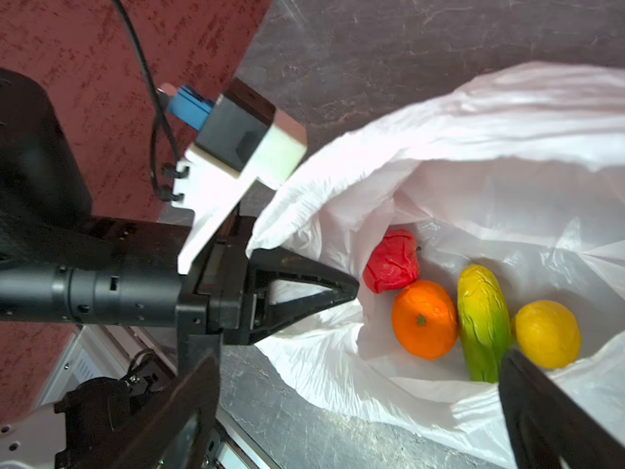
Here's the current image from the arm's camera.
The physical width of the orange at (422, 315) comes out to 6.7 cm.
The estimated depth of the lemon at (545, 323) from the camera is 27.2 cm.
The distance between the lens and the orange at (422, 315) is 31.0 cm.
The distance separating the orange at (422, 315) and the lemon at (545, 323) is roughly 10.7 cm.
